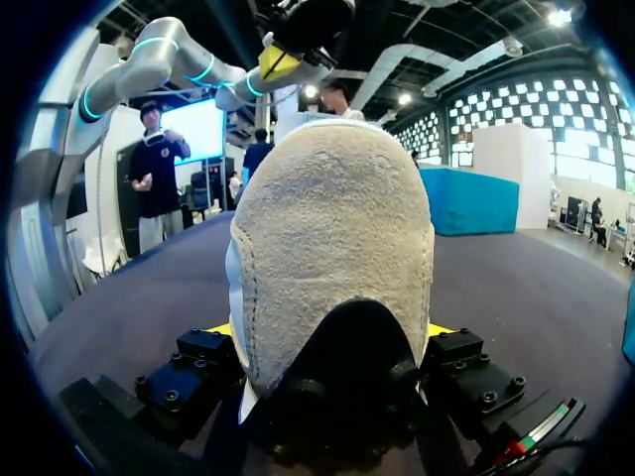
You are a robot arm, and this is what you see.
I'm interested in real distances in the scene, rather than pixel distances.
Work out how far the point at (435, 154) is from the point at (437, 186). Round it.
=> Taking depth into account, the point at (435, 154) and the point at (437, 186) are 6.7 meters apart.
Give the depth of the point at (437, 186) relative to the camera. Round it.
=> In this image, the depth of the point at (437, 186) is roughly 0.4 meters.
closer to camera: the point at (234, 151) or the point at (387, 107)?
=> Of the two, the point at (234, 151) and the point at (387, 107), the one nearest the camera is the point at (234, 151).
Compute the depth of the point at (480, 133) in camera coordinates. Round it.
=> The camera is separated from the point at (480, 133) by 4.0 meters.
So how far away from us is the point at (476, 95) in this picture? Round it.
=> Measured from the camera, the point at (476, 95) is 3.7 meters away.
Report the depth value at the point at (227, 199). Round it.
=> The point at (227, 199) appears at a camera distance of 4.5 meters.
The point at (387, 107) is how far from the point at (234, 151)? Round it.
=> The point at (234, 151) and the point at (387, 107) sit about 5.2 meters from each other.
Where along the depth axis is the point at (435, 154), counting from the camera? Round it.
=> The point at (435, 154) has a depth from the camera of 5.7 meters.
